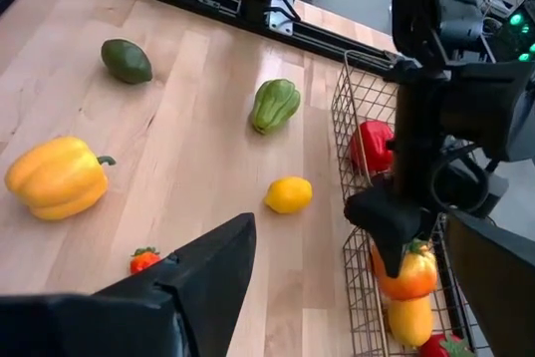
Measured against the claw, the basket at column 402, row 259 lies right.
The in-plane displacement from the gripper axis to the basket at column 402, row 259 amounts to 8.0 cm right and 14.9 cm down.
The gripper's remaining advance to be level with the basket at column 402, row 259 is 19.7 cm.
